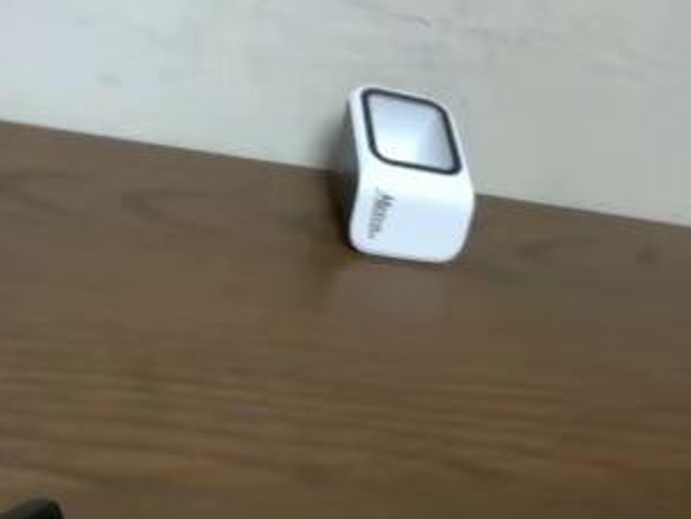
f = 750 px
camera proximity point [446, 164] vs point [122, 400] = point [122, 400]
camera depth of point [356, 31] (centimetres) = 59.4
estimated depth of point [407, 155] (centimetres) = 54.2
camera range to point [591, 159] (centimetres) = 70.6
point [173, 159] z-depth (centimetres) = 58.8
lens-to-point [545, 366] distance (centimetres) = 46.8
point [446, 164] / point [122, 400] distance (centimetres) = 29.6
